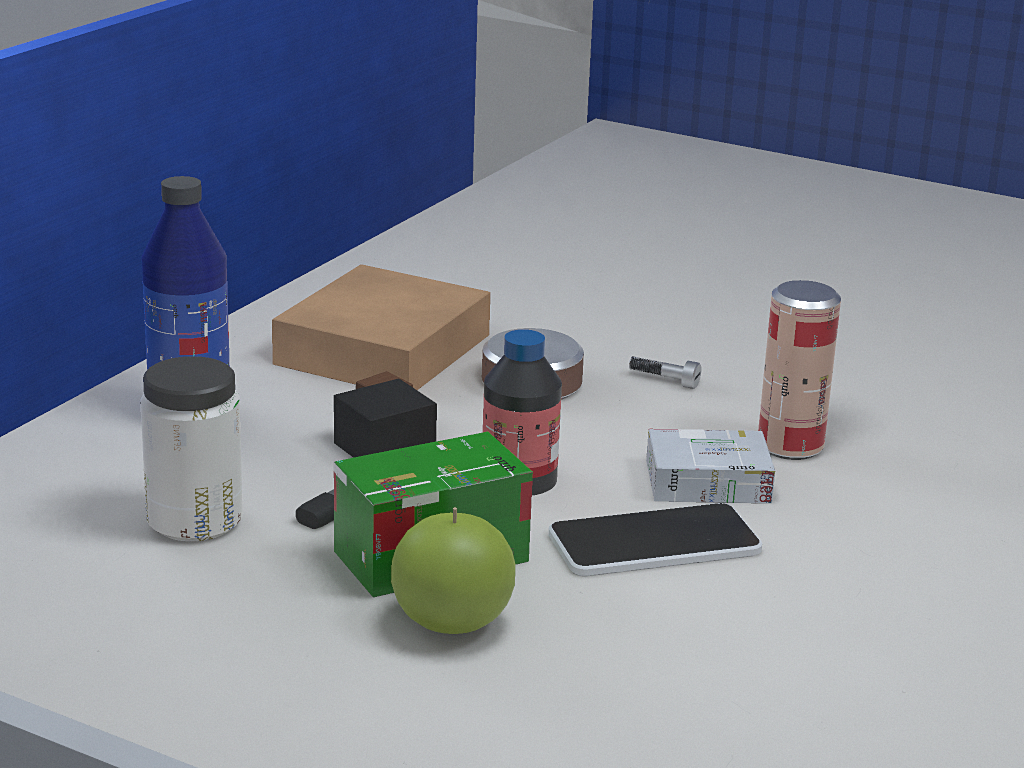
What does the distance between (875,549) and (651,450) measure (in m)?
0.188

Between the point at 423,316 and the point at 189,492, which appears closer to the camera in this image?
the point at 189,492

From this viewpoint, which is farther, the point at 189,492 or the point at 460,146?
the point at 460,146

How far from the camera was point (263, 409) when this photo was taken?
5.095ft

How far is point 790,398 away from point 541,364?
207mm

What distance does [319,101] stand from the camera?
211.2cm

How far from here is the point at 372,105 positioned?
221.2 centimetres

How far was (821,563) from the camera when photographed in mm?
1355

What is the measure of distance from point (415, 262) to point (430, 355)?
0.919 ft

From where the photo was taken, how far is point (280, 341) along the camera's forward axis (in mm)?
1620

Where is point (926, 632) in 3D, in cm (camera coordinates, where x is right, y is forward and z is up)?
(27.7, 127.6, -16.6)

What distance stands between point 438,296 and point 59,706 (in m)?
0.616

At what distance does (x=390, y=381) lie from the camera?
1508 mm

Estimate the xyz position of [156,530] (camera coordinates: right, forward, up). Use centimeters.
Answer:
(-25.2, 135.2, -10.4)

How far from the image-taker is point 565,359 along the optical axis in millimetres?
1578

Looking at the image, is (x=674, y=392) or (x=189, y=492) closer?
(x=189, y=492)

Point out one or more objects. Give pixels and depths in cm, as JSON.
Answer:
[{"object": "box", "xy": [383, 418], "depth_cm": 144.9}, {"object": "bottle", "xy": [525, 406], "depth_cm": 140.1}]

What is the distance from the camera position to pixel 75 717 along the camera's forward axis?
1154 mm
